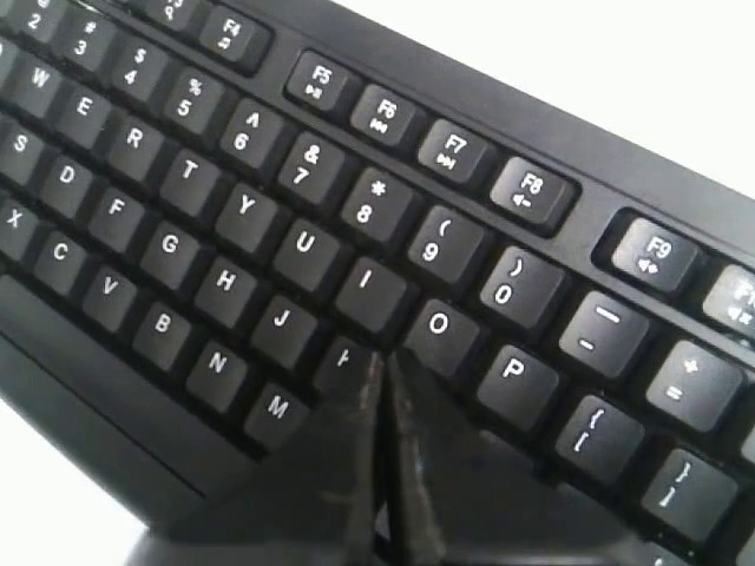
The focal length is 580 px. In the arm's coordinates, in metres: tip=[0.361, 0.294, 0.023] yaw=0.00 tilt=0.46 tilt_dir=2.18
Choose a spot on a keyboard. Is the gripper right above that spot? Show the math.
Keyboard: at (257, 193)
Where the gripper would land: (399, 405)
Gap right in the picture ≈ -0.039 m
Gap up in the picture ≈ 0.050 m
Picture right, in the arm's axes = (cos(yaw), sin(yaw)) = (cos(0.00), sin(0.00)) = (1.000, 0.000)
Picture up, in the arm's axes = (-sin(yaw), cos(yaw)) = (0.000, 1.000)
Move = gap right * picture right + gap up * picture up = -0.039 * (1.000, 0.000) + 0.050 * (0.000, 1.000) = (-0.039, 0.050) m
Goal = tip + move = (0.361, 0.294) + (-0.039, 0.050) = (0.322, 0.344) m
Length of the move = sqrt((-0.039)^2 + 0.050^2) = 0.063 m
Lined up (within 0.02 m)? 0.063 >= 0.02, so no
